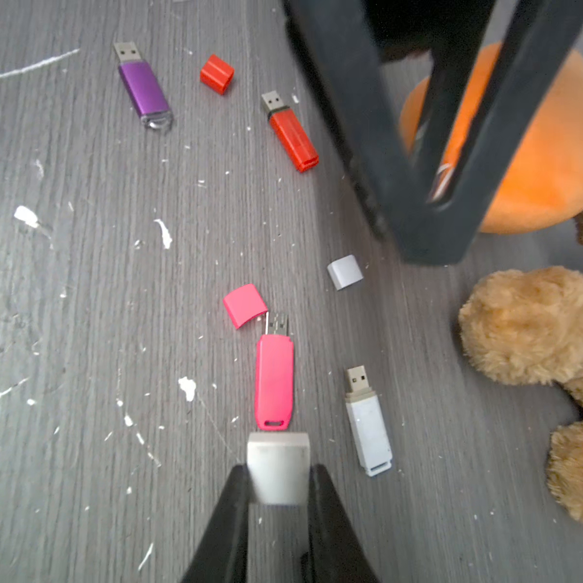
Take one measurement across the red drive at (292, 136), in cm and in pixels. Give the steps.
Actual size: about 5.7 cm
Opposite edges: (267, 92), (310, 168)
Size in pixels = sqrt((310 - 267)^2 + (168 - 92)^2) = 87 px
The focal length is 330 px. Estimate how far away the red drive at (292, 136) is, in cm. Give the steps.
Depth = focal length * actual size / size in pixels = 330 * 5.7 / 87 = 21.6 cm
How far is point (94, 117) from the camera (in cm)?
17.7
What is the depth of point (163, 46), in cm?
20.5
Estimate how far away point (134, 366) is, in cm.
15.3
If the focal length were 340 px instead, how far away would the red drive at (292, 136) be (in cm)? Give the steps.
Depth = focal length * actual size / size in pixels = 340 * 5.7 / 87 = 22.3 cm
